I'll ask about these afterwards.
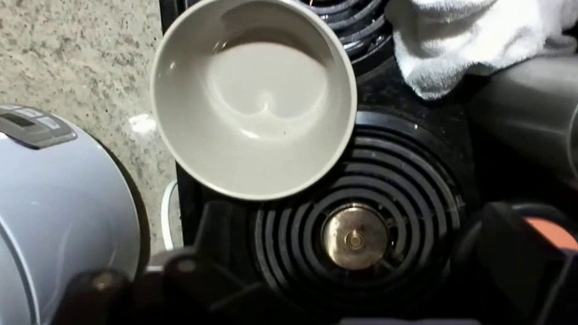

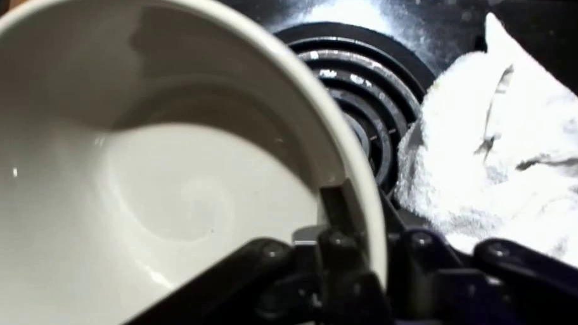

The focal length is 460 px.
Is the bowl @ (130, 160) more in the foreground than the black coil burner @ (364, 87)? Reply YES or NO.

YES

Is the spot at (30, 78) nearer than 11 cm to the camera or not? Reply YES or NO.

NO

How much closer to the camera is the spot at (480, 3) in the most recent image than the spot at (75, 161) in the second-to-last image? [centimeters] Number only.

7.9

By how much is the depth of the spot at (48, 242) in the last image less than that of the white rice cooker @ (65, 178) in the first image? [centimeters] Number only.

20.3

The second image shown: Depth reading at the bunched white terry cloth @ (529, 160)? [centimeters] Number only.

27.0

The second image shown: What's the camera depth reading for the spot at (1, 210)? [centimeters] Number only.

16.2

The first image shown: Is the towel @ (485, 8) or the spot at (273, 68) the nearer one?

towel @ (485, 8)

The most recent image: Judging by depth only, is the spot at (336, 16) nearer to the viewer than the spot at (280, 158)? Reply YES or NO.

NO

